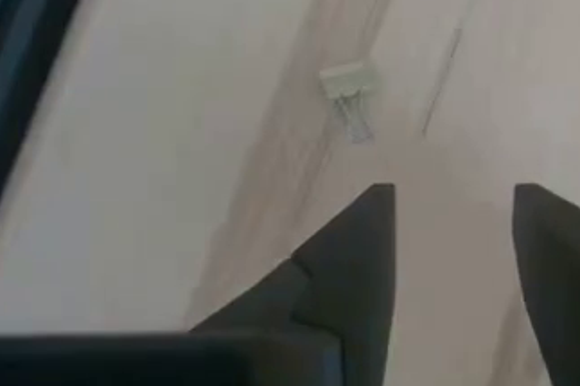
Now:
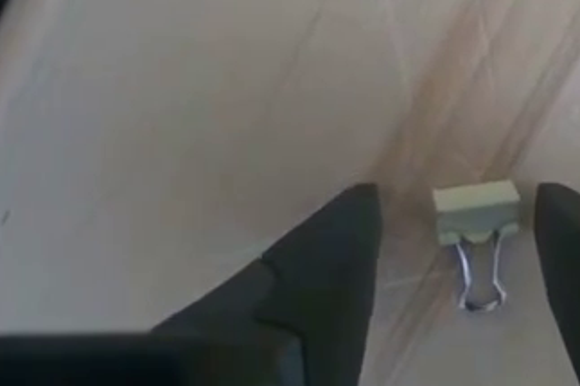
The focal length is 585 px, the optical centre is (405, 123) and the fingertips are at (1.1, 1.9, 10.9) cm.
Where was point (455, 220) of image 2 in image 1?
[335, 85]
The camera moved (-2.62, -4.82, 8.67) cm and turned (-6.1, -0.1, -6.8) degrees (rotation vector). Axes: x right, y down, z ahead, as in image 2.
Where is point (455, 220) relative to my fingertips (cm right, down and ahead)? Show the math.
In image 1: (335, 85)
Lens distortion: small
Corrected for the turn = (335, 85) rotated by (6.1, 0.1, 6.8) degrees = (344, 14)
Shift in y = 14 - 220 = -206 px
Pixels from centre = 14 - 123 = -109 px
Depth = (focal length · move down - pixels from centre · move ahead) / shift = (585 · (-4.82) - (-109) · 8.67) / (-206) = (-2819.7 - (-945.03)) / (-206) = -1874.67 / (-206) = 9.1 cm
Right of the camera = (x - centre x) · depth / focal length = (455 - 405) · 9.1 / 585 = 0.8 cm
Down from the camera = (y - centre y) · depth / focal length = (220 - 123) · 9.1 / 585 = 1.5 cm
From the fingertips = (right, down, depth) - fingertips = (0.8, 1.5, 9.1) - (1.1, 1.9, 10.9) = (-0.3, -0.4, -1.8) cm
Between the fingers? yes
